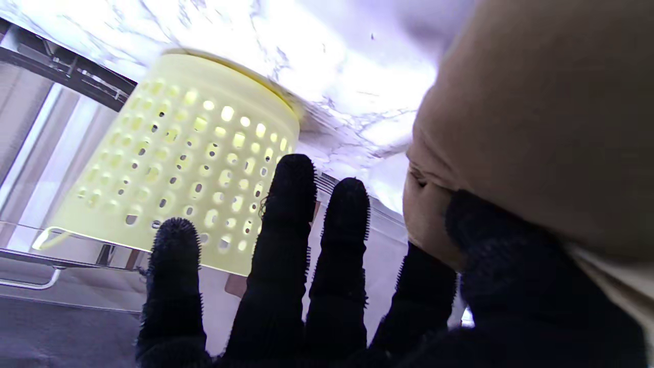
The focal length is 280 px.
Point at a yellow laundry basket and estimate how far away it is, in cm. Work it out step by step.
Location: (203, 132)
Edges: (147, 250), (216, 62)
Span in the image = √((216 - 147)² + (250 - 62)²) = 200 px
Physical span ≈ 16.6 cm
Distance = focal length × physical span / span in the image = 280 × 16.6 / 200 = 23.2 cm
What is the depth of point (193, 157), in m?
0.23
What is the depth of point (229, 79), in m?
0.25
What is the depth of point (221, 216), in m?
0.24
